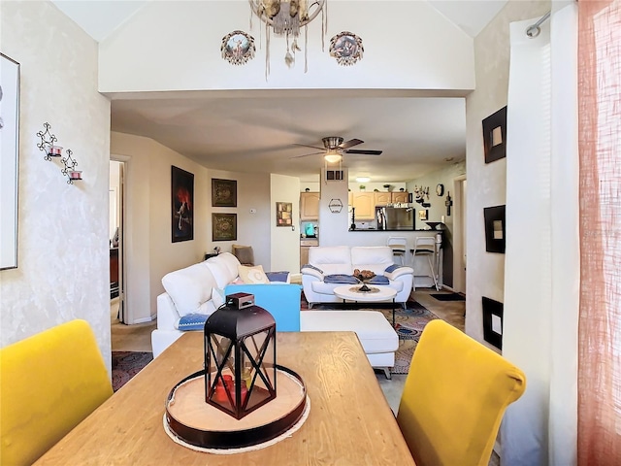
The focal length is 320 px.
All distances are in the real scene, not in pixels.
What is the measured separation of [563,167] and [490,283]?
3.06 feet

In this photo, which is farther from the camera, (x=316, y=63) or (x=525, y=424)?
(x=316, y=63)

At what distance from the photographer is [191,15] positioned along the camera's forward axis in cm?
209

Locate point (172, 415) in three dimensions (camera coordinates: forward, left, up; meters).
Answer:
(0.84, 0.36, -0.48)

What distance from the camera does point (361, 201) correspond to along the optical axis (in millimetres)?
8773

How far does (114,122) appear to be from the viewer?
360cm

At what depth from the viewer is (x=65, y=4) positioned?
1.81m

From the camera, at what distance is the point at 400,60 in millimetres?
2059

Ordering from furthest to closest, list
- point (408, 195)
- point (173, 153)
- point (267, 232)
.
point (408, 195)
point (267, 232)
point (173, 153)

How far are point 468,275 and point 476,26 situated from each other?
1.56 meters

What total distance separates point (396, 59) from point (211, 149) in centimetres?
360

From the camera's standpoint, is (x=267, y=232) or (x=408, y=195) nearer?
(x=267, y=232)

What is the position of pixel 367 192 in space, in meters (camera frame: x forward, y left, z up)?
(8.93, -1.59, 1.13)

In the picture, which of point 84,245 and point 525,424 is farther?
point 84,245

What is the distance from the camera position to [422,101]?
10.2ft

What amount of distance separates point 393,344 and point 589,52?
2.10m

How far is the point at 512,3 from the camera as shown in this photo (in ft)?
5.42

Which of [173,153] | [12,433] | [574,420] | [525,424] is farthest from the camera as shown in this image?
[173,153]

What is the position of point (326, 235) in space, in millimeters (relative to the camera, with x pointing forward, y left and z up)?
(6387, -320, -48)

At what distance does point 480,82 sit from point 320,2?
117 centimetres

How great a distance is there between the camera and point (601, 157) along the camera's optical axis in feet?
3.45

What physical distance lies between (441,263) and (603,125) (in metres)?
5.60

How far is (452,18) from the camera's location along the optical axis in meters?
2.01
